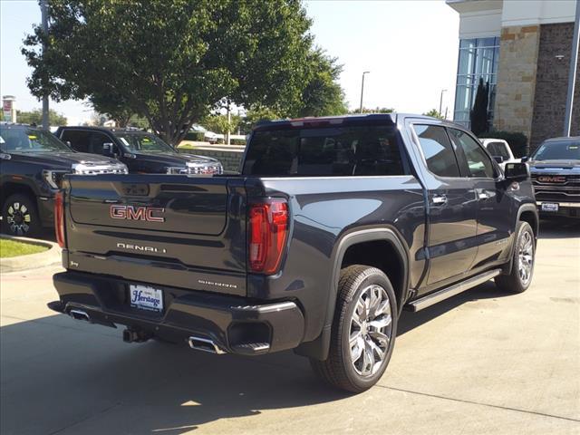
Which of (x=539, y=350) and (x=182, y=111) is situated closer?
(x=539, y=350)

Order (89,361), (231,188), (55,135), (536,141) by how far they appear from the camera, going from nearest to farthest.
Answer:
(231,188)
(89,361)
(55,135)
(536,141)

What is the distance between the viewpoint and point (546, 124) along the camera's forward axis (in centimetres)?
3034

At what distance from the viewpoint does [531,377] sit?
4.29 m

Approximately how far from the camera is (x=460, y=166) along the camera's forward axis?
547cm

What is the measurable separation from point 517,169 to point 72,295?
4.51 metres

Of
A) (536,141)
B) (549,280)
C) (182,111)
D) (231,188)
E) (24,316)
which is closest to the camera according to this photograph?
(231,188)

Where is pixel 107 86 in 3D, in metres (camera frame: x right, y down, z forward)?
(-6.49, -4.65, 20.78)

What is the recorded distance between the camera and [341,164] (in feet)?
16.4

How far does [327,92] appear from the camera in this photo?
131 feet

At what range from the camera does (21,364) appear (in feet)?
15.5

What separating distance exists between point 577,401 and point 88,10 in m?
19.2

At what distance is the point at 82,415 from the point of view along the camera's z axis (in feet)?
12.5

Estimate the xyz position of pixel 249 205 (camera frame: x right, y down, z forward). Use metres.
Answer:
(-0.23, -0.07, 3.27)

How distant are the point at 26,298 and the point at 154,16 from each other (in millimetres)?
14086

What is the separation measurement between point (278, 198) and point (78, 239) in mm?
1689

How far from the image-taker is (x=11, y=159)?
9.83 metres

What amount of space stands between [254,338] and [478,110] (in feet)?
103

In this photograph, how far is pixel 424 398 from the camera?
396cm

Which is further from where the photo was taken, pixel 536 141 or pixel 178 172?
pixel 536 141

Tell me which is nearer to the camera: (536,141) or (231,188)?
(231,188)

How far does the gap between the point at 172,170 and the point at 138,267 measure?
31.4ft

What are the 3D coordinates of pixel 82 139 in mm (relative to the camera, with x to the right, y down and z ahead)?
(-4867, -1842, 13750)
